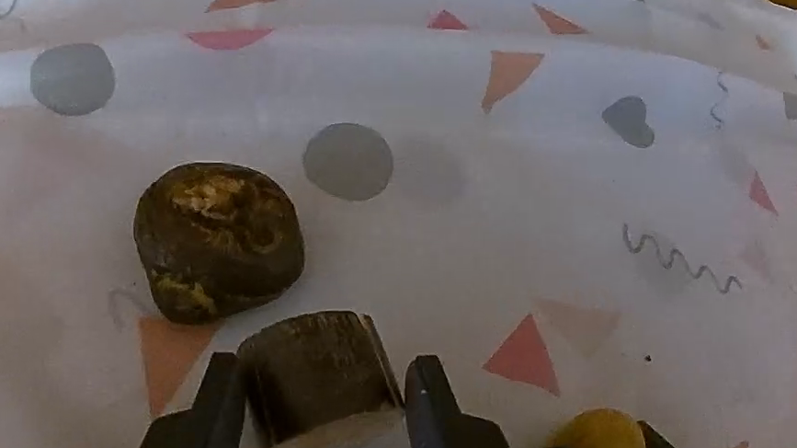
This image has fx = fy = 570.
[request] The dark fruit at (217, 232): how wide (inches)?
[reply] about 1.7 inches
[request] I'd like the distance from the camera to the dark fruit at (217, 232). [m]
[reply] about 0.141 metres
